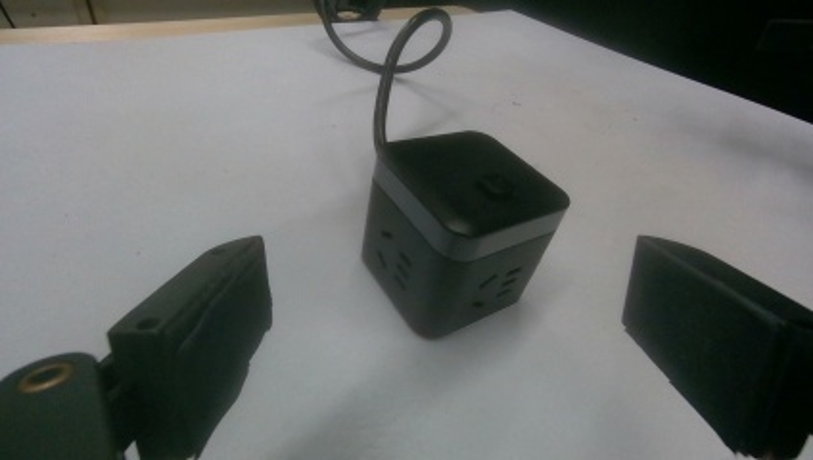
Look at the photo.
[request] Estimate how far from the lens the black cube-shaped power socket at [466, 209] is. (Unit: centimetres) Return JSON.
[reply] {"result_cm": 14.0}
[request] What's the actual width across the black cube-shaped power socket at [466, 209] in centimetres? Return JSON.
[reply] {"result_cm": 7.4}
